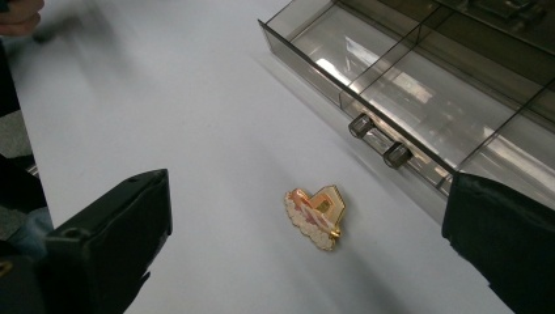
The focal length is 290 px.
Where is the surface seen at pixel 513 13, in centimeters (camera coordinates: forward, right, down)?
(12.0, 10.0, -6.1)

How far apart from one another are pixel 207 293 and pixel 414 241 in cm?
11.3

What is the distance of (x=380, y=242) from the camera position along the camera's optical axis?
14.4 centimetres

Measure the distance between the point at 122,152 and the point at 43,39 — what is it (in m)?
0.222

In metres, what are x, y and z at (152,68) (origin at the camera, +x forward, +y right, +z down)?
(0.249, -0.109, -0.078)

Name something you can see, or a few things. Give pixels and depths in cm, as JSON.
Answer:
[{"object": "double knob handle", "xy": [381, 139], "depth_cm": 14.8}]

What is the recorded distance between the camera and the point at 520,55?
0.132 meters

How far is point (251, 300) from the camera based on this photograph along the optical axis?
14.9cm

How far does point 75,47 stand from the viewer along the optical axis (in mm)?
298

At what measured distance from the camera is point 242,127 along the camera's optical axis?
0.197m

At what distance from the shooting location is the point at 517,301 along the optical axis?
66mm

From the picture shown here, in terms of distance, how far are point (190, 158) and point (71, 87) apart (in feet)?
0.556

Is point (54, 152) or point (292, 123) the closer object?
point (292, 123)

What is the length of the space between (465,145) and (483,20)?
6.2cm

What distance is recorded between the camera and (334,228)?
0.147 m

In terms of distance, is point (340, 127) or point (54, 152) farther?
point (54, 152)

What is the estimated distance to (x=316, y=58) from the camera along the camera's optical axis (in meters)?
0.204

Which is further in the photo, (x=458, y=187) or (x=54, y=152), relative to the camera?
(x=54, y=152)
